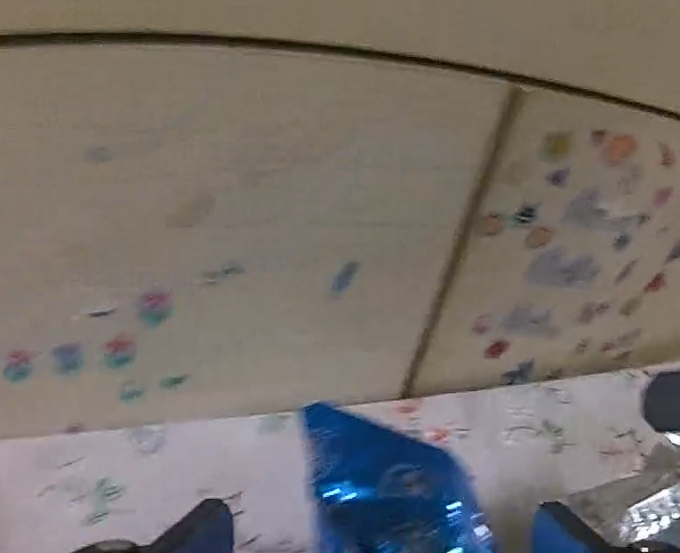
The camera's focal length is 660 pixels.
<question>Tell me if pixel [599, 403] is farther away than pixel [50, 476].
A: No
B: Yes</question>
<answer>B</answer>
<question>Work out how far pixel [346, 311] is from the camera's viewpoint.
A: 0.137 metres
B: 0.461 metres
C: 0.075 metres
D: 0.251 metres</question>
<answer>D</answer>
<question>what is distance of pixel [153, 57] to the camera
A: 0.036 metres
B: 0.369 metres
C: 0.170 metres
D: 0.078 metres</question>
<answer>C</answer>
